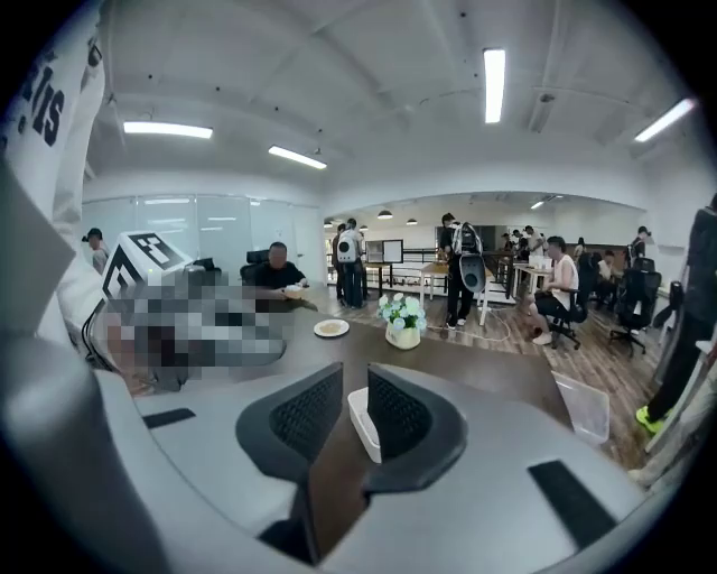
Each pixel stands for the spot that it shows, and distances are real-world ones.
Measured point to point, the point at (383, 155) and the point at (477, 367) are 448 cm apart.
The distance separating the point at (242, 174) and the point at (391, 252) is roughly 357 cm.
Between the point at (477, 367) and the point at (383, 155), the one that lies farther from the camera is the point at (383, 155).
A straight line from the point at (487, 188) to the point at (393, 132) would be 231 cm long.
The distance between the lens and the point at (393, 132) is 295 cm.
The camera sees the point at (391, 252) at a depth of 314 cm.
